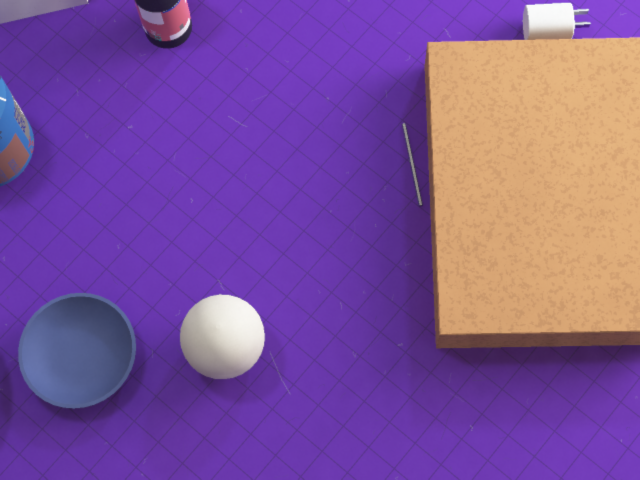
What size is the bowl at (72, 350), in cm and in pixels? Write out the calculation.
True size ≈ 9.4 cm
Opposite edges: (18, 350), (135, 350)
Size in pixels = 135 - 18 = 117 px
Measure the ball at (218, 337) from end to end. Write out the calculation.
True size ≈ 6.5 cm
Opposite edges: (180, 337), (264, 337)
Size in pixels = 264 - 180 = 84 px
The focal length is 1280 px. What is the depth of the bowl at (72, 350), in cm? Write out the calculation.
Distance = focal length * true size / size in pixels = 1280 * 9.4 / 117 = 102.8 cm
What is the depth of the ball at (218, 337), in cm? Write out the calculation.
Distance = focal length * true size / size in pixels = 1280 * 6.5 / 84 = 99.0 cm
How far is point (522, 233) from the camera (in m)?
1.023
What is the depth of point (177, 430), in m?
1.027
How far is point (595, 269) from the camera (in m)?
1.012
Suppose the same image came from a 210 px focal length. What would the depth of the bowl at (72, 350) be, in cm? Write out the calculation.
Distance = focal length * true size / size in pixels = 210 * 9.4 / 117 = 16.9 cm
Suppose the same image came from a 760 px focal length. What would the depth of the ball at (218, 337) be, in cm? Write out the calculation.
Distance = focal length * true size / size in pixels = 760 * 6.5 / 84 = 58.8 cm
